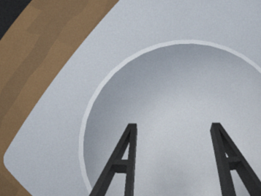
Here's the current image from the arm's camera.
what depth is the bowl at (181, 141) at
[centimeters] 15.0 centimeters.
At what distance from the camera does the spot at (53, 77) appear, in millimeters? 183 millimeters.
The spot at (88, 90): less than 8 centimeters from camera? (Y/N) N.
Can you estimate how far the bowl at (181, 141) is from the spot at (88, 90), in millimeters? 82 millimeters.
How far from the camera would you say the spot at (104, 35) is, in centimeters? 18.6 centimeters.
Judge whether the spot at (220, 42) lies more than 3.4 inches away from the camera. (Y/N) Y.
